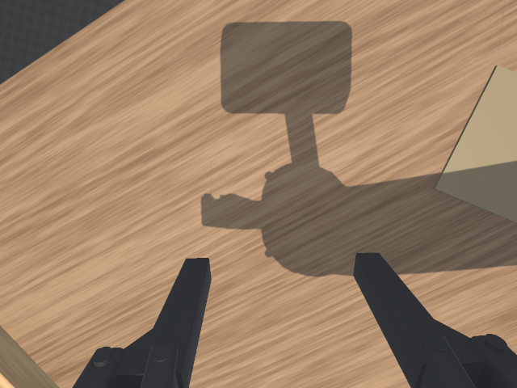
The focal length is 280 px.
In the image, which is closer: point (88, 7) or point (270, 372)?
point (270, 372)

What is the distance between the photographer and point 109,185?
0.633 ft

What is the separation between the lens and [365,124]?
0.176 meters

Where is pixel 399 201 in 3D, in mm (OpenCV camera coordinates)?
(92, 5, 180)

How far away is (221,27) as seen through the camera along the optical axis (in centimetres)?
17.6

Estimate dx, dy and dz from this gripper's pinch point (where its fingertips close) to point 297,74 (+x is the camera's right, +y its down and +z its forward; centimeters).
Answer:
(1.5, -10.6, 6.0)

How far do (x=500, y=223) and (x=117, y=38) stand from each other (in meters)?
0.275

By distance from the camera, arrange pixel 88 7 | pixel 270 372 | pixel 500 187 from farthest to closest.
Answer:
pixel 88 7
pixel 270 372
pixel 500 187

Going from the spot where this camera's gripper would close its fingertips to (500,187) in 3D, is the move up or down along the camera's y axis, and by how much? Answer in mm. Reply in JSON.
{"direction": "up", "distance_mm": 35}

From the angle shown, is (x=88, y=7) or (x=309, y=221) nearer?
(x=309, y=221)

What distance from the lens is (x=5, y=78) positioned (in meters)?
0.856

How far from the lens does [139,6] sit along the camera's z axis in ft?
0.586

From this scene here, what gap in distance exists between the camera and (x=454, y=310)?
0.606ft

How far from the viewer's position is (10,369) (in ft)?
0.650

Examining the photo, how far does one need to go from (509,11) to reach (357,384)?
0.844 feet

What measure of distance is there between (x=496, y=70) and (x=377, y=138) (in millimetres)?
78

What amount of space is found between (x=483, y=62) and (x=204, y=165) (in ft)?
0.603

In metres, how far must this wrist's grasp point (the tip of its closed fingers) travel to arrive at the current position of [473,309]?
0.156

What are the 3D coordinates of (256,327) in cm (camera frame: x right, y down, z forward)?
(-0.1, 9.4, 19.6)

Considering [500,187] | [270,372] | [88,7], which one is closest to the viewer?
[500,187]

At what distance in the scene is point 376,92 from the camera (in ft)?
0.569

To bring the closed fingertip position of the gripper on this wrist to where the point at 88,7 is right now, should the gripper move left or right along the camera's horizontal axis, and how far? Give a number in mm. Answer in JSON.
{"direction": "left", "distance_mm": 511}

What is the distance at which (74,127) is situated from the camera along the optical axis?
0.190 m

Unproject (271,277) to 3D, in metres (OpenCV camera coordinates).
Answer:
(0.009, 0.058, 0.191)

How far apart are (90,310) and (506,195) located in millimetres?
294

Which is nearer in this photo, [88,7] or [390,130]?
[390,130]

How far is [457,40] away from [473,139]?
6.1cm
